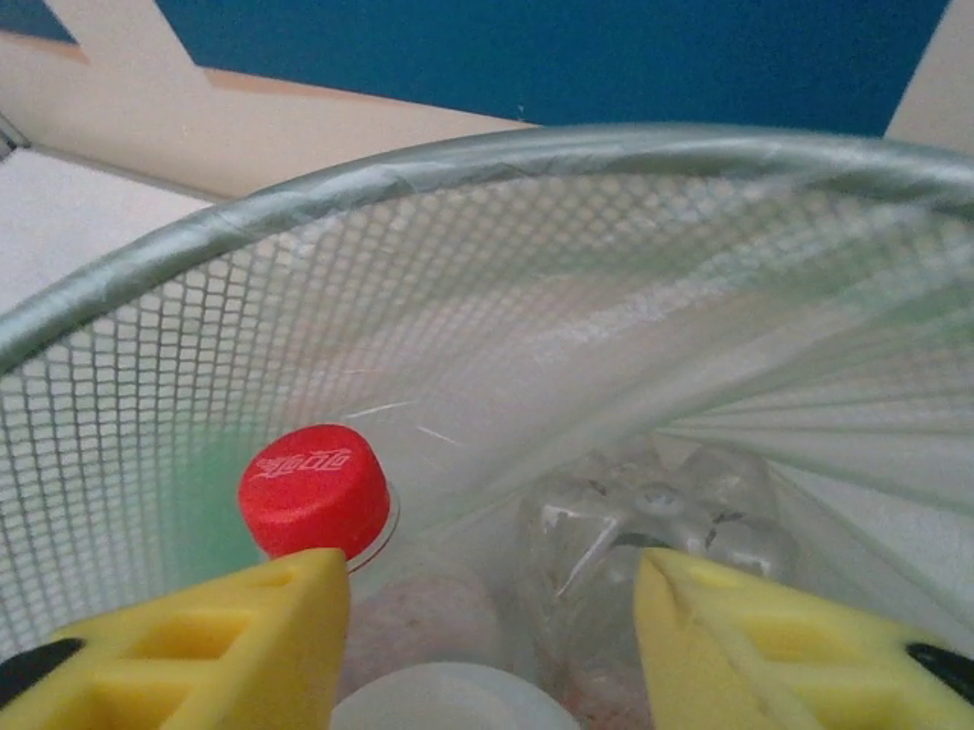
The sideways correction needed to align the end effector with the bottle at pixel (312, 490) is 3.5cm to the left.
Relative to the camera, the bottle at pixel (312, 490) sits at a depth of 11.6cm.
